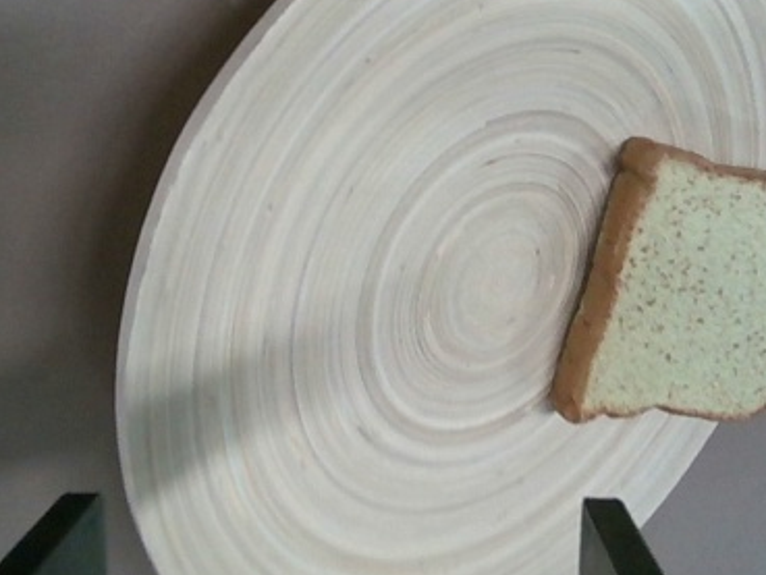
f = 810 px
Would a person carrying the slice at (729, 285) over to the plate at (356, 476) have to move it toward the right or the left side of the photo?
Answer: left
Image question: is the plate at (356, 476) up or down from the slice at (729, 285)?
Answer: down
